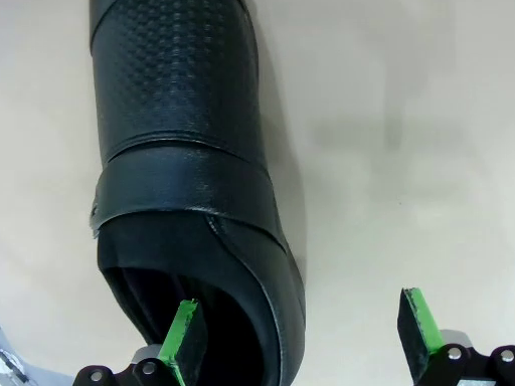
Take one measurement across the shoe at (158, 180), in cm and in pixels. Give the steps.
Physical span: about 6.7 cm
Edge pixels: (96, 193), (266, 160)
Span in pixels = sqrt((266 - 96)^2 + (193 - 160)^2) = 173 px
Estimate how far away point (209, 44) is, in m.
0.129
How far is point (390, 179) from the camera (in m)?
0.190
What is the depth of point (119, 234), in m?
0.111
